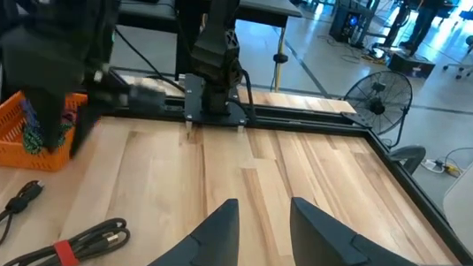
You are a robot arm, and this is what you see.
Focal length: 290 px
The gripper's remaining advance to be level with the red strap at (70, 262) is 16 cm.
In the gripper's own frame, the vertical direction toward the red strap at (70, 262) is down.
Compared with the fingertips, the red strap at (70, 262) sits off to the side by 20 cm left.
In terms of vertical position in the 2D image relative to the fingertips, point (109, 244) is further down.
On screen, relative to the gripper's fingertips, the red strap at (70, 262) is lower.
